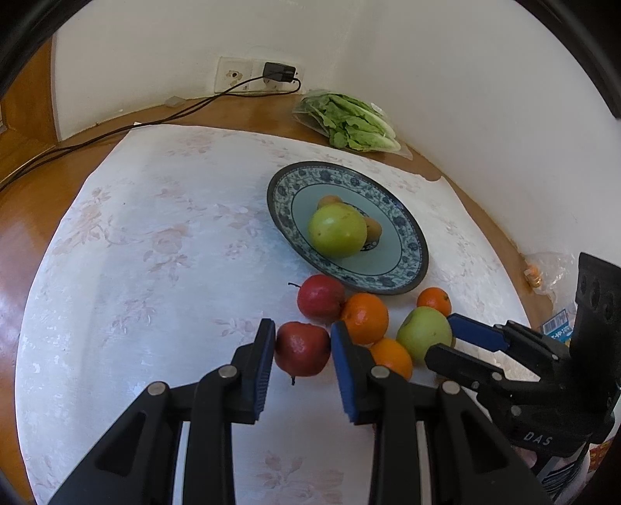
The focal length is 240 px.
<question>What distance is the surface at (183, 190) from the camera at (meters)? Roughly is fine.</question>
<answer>0.20</answer>
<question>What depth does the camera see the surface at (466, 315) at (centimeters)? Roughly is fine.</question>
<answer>23</answer>
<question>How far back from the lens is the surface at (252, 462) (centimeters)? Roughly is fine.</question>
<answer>10</answer>
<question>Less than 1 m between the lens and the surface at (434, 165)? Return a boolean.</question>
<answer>true</answer>
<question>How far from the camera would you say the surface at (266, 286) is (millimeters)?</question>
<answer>169</answer>
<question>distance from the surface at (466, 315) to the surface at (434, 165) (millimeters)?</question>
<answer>501</answer>
